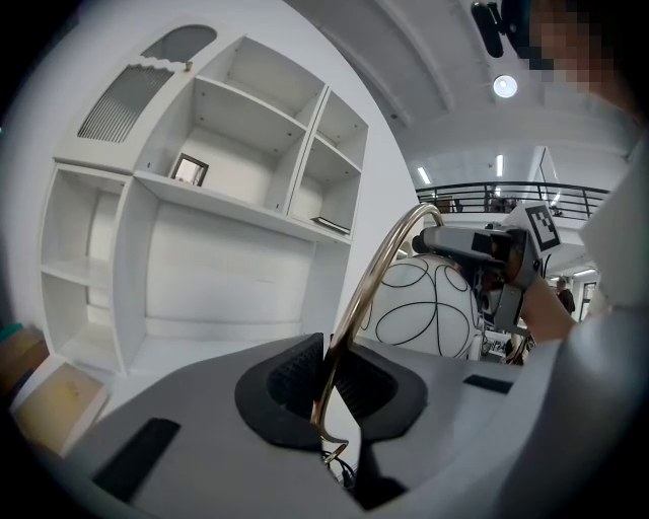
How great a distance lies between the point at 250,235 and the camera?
0.59 metres

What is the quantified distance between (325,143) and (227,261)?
57.2cm

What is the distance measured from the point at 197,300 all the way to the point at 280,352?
615mm

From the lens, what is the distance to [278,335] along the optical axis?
2.265ft

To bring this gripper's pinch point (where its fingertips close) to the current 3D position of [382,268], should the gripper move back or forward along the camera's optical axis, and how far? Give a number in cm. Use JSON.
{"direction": "back", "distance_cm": 2.3}

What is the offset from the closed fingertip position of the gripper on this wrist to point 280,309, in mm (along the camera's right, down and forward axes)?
(-221, 189, 585)

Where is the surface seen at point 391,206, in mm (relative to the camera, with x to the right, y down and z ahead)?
(602, -477, 1273)

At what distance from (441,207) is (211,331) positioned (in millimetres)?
4907

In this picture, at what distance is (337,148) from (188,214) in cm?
81.4

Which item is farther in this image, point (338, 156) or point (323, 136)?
point (323, 136)

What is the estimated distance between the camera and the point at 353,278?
3.289 feet

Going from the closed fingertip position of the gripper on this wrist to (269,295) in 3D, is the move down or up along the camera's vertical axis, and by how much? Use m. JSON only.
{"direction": "down", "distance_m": 0.111}

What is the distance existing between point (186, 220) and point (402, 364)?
2.222 feet

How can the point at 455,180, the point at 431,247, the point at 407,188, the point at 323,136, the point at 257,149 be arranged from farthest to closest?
the point at 455,180
the point at 407,188
the point at 323,136
the point at 257,149
the point at 431,247

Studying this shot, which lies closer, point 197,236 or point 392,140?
point 197,236

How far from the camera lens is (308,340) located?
0.09m

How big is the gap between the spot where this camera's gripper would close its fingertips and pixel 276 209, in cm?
43.4

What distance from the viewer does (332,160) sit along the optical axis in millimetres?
558

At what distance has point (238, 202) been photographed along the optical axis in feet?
1.10

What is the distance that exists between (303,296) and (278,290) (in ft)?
0.48

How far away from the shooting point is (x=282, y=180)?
1.557 ft

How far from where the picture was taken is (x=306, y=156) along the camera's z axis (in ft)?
1.43

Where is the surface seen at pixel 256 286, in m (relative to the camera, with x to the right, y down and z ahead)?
(-0.296, 0.117, 0.618)

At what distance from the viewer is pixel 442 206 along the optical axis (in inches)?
132.64

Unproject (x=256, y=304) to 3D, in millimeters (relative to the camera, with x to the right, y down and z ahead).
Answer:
(-301, 199, 621)

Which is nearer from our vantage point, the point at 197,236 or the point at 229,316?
the point at 197,236

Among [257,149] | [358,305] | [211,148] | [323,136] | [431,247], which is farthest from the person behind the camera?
[323,136]
